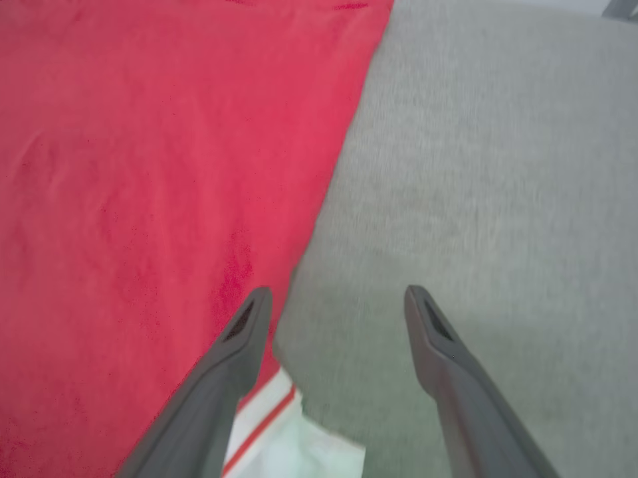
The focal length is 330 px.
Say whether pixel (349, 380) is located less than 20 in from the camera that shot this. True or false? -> True.
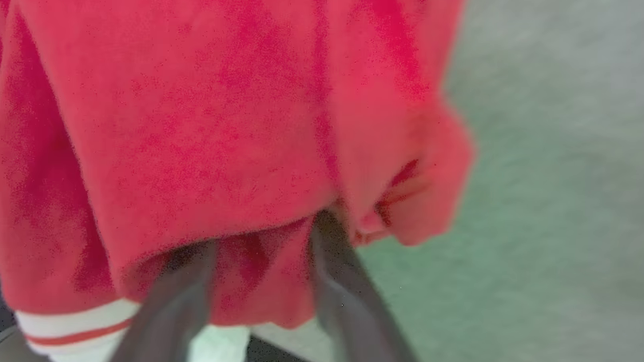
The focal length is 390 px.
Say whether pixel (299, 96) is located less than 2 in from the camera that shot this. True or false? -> False.
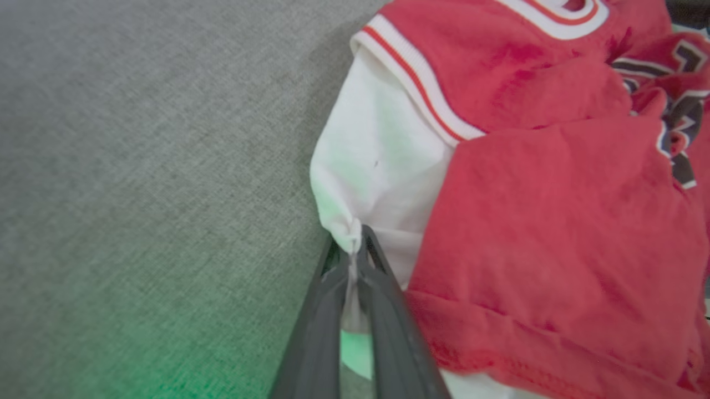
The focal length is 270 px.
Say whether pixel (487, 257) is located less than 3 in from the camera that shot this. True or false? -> False.
